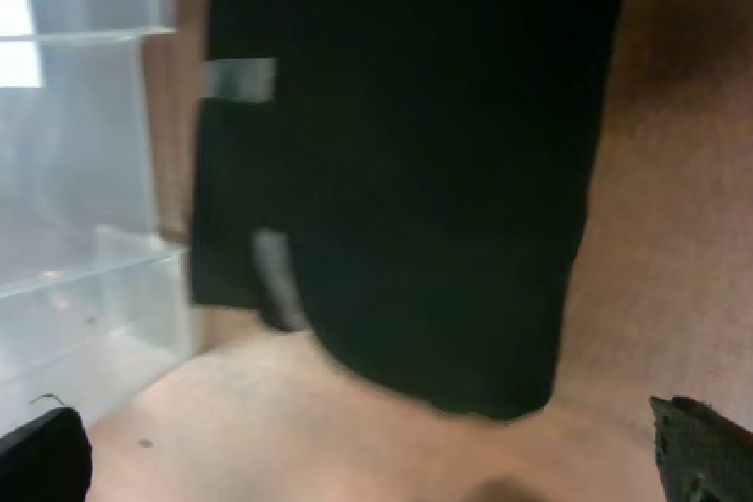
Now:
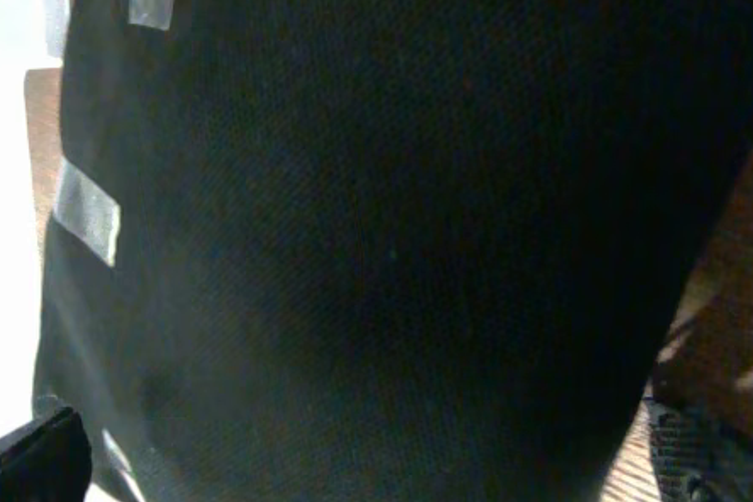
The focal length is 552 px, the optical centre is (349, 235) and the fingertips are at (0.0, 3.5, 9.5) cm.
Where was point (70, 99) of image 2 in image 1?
[219, 17]
